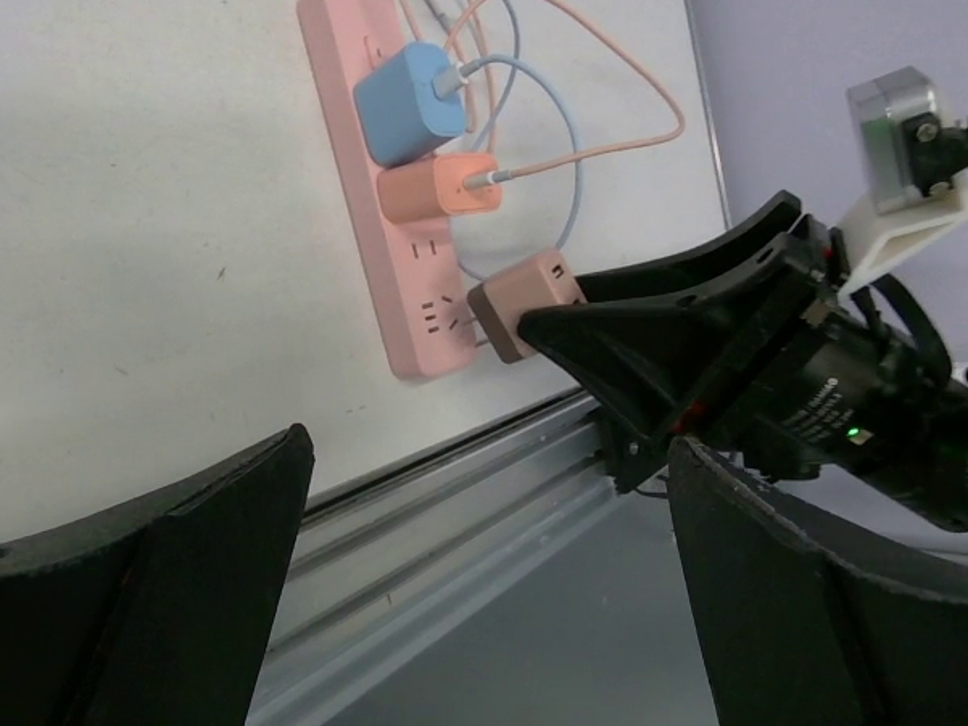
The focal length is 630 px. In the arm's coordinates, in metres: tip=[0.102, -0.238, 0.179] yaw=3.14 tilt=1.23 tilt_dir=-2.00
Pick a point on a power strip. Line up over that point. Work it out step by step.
Power strip: at (348, 18)
Going straight down, the gripper lands at: (186, 452)
Gap right in the picture ≈ 0.044 m
Gap up in the picture ≈ 0.210 m
Picture right, in the arm's axes = (cos(yaw), sin(yaw)) = (cos(3.14), sin(3.14)) = (-1.000, 0.002)
Picture up, in the arm's axes = (-sin(yaw), cos(yaw)) = (-0.002, -1.000)
Move = gap right × picture right + gap up × picture up = 0.044 × (-1.000, 0.002) + 0.210 × (-0.002, -1.000) = (-0.044, -0.210) m
New position = tip + move = (0.102, -0.238) + (-0.044, -0.210) = (0.058, -0.448) m
Length of the move = √((-0.044)² + (-0.210)²) = 0.215 m
Already lined up (within 0.02 m)? 0.215 ≥ 0.02, so no
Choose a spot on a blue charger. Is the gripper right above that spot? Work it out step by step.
Blue charger: at (406, 123)
Going straight down, the gripper lands at: (186, 452)
Gap right in the picture ≈ 0.058 m
Gap up in the picture ≈ 0.149 m
Picture right, in the arm's axes = (cos(yaw), sin(yaw)) = (cos(3.14), sin(3.14)) = (-1.000, 0.002)
Picture up, in the arm's axes = (-sin(yaw), cos(yaw)) = (-0.002, -1.000)
Move = gap right × picture right + gap up × picture up = 0.058 × (-1.000, 0.002) + 0.149 × (-0.002, -1.000) = (-0.058, -0.149) m
New position = tip + move = (0.102, -0.238) + (-0.058, -0.149) = (0.044, -0.387) m
Length of the move = √((-0.058)² + (-0.149)²) = 0.160 m
Lined up (within 0.02 m)? 0.160 ≥ 0.02, so no
